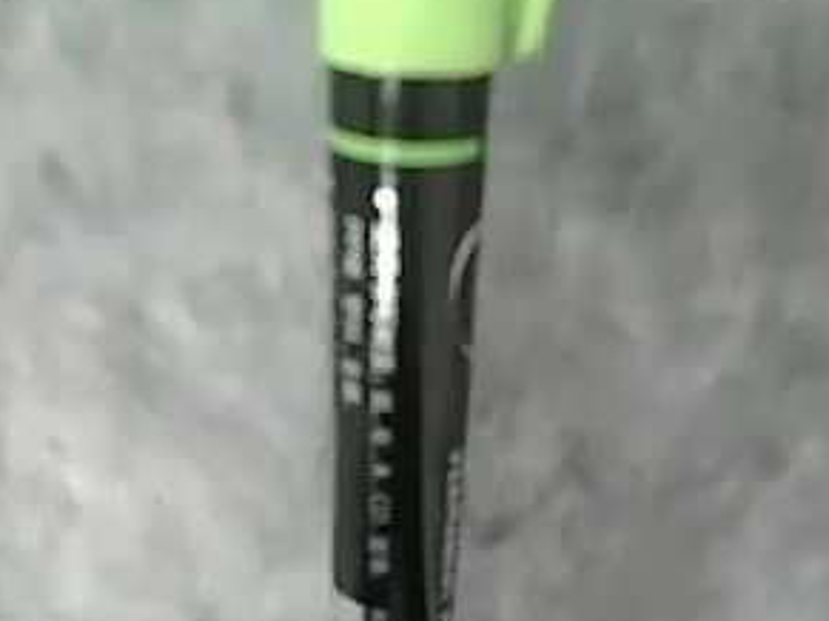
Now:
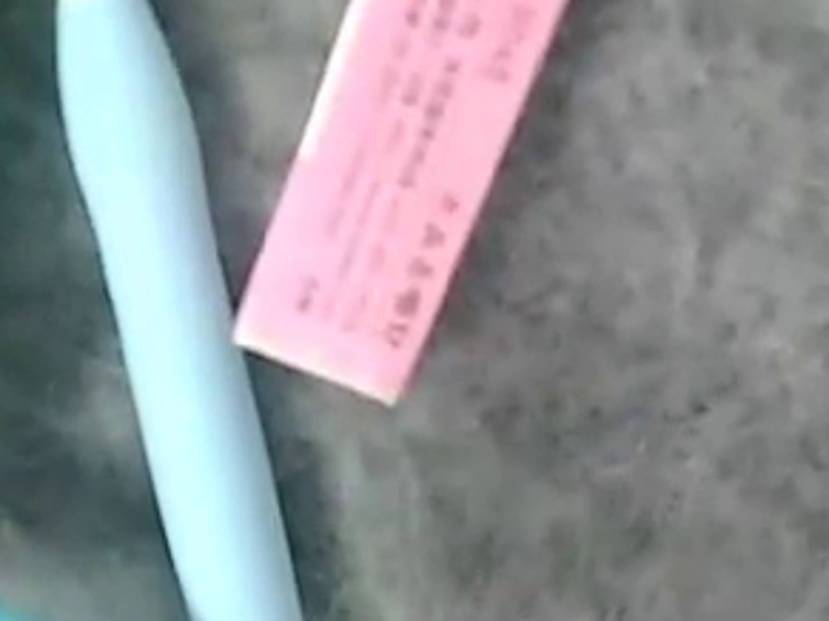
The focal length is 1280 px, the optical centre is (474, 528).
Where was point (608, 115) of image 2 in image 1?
out of view
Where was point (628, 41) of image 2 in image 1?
out of view
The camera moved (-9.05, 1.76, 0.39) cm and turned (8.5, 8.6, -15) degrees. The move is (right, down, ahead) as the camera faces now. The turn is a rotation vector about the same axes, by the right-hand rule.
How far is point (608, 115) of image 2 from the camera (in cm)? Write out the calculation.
Match in image 1: out of view, so can't triangulate
Depth ≈ 12.0 cm
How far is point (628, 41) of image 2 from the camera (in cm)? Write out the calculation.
Match in image 1: out of view, so can't triangulate
Depth ≈ 11.8 cm
